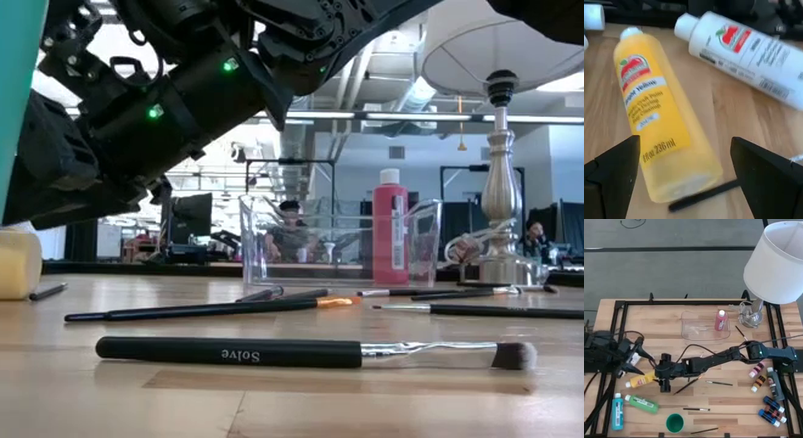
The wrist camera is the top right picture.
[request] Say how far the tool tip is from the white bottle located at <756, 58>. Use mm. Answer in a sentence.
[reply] The Euclidean distance from the gripper fingertips to the white bottle located at <756, 58> is 127 millimeters.
